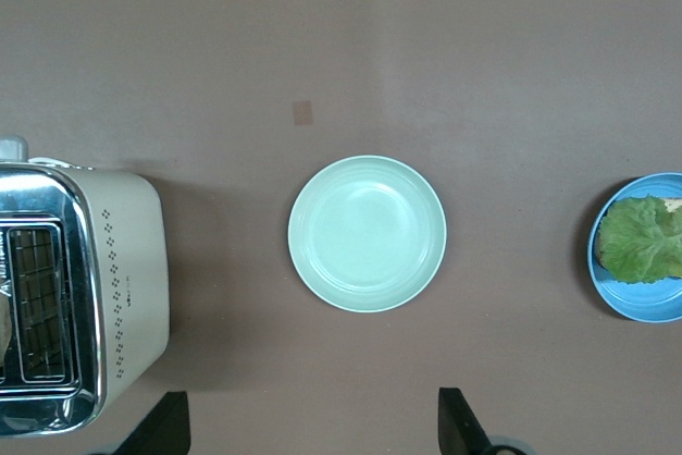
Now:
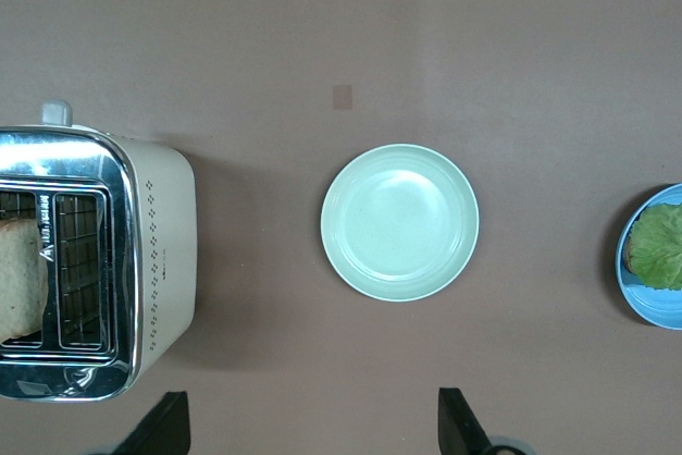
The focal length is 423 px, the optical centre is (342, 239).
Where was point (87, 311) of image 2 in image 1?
[54, 343]
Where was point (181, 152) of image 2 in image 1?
[145, 178]
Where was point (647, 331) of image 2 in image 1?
[626, 326]
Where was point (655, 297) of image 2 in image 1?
[629, 291]
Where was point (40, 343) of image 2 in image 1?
[3, 378]
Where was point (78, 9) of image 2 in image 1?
[37, 44]
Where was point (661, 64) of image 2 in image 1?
[616, 60]
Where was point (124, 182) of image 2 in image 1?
[77, 213]
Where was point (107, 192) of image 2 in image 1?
[60, 224]
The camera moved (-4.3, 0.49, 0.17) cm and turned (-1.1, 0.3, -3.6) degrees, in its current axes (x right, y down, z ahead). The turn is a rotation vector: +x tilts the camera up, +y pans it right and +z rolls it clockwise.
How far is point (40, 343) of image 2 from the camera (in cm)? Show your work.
In image 1: (3, 378)
Lens distortion: small
Without the rotation = (3, 378) rotated by (1.1, -0.3, 3.6) degrees = (-7, 348)
Shift in x = -7 - 40 = -47 px
Pixels from centre = -7 - 342 = -349 px
Depth = (focal length * move right - pixels from centre * move ahead) / shift = (423 * (-4.3) - (-349) * 0.17) / (-47) = (-1818.9 - (-59.33)) / (-47) = -1759.57 / (-47) = 37.4 cm
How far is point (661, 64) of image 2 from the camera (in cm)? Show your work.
In image 1: (616, 60)
Lens distortion: small
Without the rotation = (616, 60) rotated by (1.1, -0.3, 3.6) degrees = (626, 69)
Shift in x = 626 - 661 = -35 px
Pixels from centre = 626 - 342 = 284 px
Depth = (focal length * move right - pixels from centre * move ahead) / shift = (423 * (-4.3) - 284 * 0.17) / (-35) = (-1818.9 - 48.28) / (-35) = -1867.18 / (-35) = 53.3 cm
